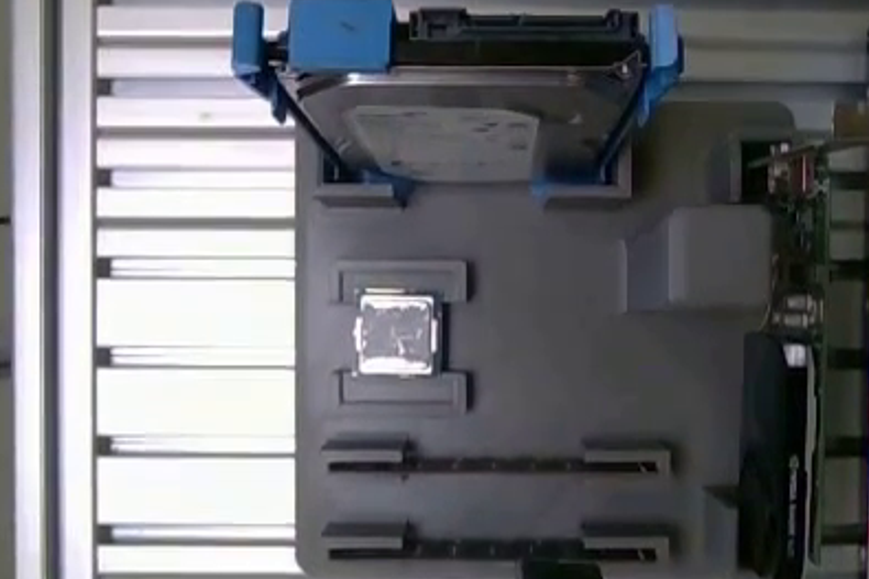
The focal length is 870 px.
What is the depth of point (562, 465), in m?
0.371
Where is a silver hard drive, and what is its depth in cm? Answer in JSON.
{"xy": [456, 124], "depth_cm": 27.4}
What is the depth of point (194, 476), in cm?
38.3
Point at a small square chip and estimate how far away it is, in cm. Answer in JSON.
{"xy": [392, 337], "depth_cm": 36.4}
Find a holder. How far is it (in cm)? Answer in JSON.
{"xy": [520, 381], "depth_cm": 37.7}
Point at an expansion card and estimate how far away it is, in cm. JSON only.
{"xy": [777, 448], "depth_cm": 31.1}
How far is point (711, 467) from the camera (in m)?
0.377
